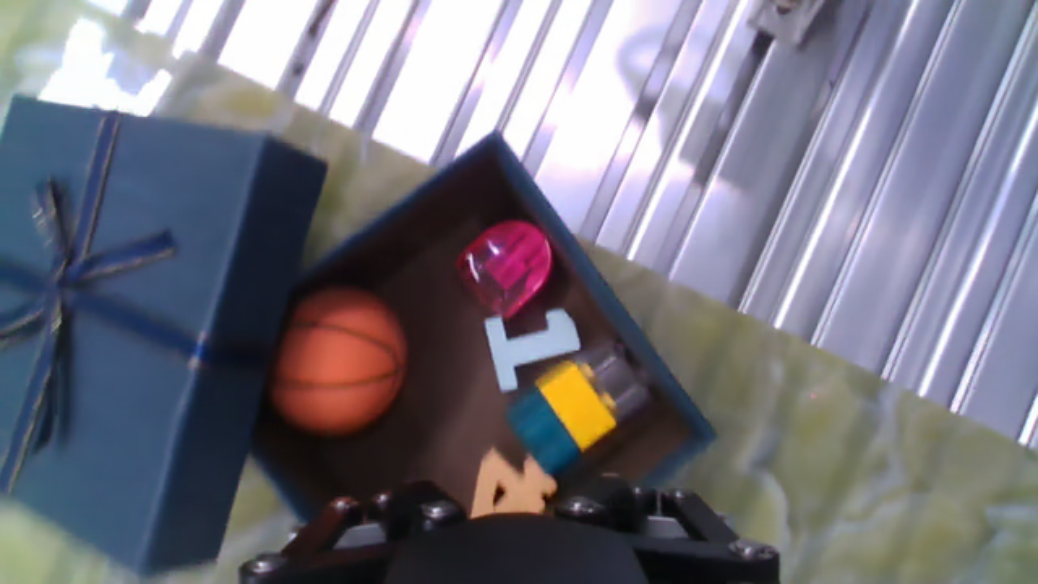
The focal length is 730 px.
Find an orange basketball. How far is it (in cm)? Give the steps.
Location: (344, 349)
Endpoints: (323, 434), (359, 291)
Apparent size = √((359 - 323)² + (434 - 291)²) = 147 px
Actual size ≈ 6.0 cm
Depth = focal length · actual size / apparent size = 730 · 6.0 / 147 = 29.8 cm
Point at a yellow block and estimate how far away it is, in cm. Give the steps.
Location: (586, 416)
Endpoints: (553, 370), (599, 437)
Apparent size = √((599 - 553)² + (437 - 370)²) = 81 px
Actual size ≈ 3.5 cm
Depth = focal length · actual size / apparent size = 730 · 3.5 / 81 = 31.5 cm
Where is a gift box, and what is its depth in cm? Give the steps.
Location: (156, 208)
Endpoints: (62, 525), (172, 122)
Apparent size = √((172 - 62)² + (525 - 122)²) = 418 px
Actual size ≈ 14.9 cm
Depth = focal length · actual size / apparent size = 730 · 14.9 / 418 = 26.0 cm
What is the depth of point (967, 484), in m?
0.361
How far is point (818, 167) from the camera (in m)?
0.363
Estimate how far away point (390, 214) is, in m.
0.289
